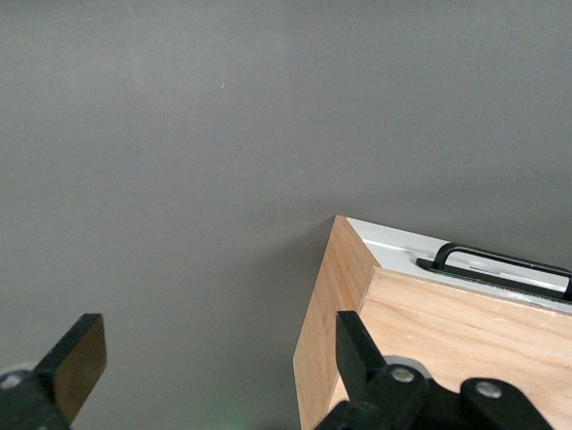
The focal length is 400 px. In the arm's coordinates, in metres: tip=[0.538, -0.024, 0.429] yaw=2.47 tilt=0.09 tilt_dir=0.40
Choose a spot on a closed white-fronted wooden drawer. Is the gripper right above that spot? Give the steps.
Closed white-fronted wooden drawer: at (489, 263)
Spot straight below the gripper: (253, 180)
Offset right in the image ~ 0.284 m
Offset up in the image ~ -0.083 m
Image right, in the arm's axes = (cos(yaw), sin(yaw)) = (cos(2.47), sin(2.47)) = (-0.783, 0.622)
Image up, in the arm's axes = (-sin(yaw), cos(yaw)) = (-0.622, -0.783)
Move = offset right * image right + offset up * image up = 0.284 * (-0.783, 0.622) + (-0.083) * (-0.622, -0.783) = (-0.171, 0.242) m
Target = tip + move = (0.538, -0.024) + (-0.171, 0.242) = (0.367, 0.218) m
Distance to move = sqrt((-0.171)**2 + 0.242**2) = 0.296 m
Lined up (within 0.02 m)? 0.296 >= 0.02, so no
